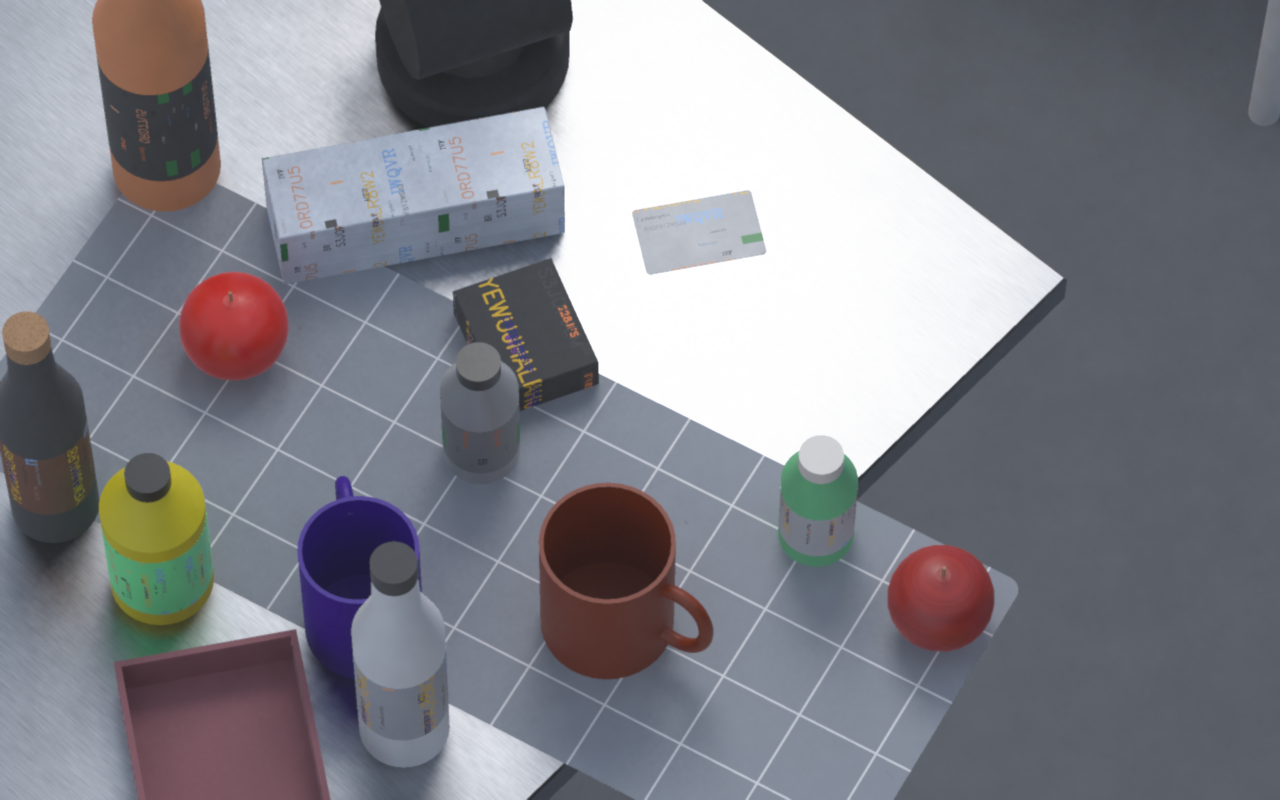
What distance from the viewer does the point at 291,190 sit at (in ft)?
12.807

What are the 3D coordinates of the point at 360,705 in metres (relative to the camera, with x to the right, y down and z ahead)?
(-0.182, 0.199, 3.713)

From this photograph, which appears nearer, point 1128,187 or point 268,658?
point 268,658

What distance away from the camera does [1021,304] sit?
3936 mm

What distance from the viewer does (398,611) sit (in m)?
3.595

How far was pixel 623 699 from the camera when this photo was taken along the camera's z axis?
3782 mm

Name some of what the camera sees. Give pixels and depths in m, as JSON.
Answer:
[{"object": "box", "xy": [530, 331], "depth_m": 3.885}, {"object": "bottle", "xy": [480, 415], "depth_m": 3.787}]

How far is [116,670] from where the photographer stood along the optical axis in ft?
12.306

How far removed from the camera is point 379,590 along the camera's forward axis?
3577mm

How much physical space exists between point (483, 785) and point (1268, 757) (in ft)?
4.041

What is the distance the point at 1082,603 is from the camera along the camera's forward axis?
4.877m

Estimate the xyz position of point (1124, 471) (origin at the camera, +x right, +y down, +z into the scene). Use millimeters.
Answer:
(421, 62, 4942)

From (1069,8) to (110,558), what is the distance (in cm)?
166.8

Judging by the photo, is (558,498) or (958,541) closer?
(558,498)

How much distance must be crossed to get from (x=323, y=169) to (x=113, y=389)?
0.685 feet

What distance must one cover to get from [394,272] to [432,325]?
0.050 m

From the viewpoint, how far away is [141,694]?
3779 millimetres
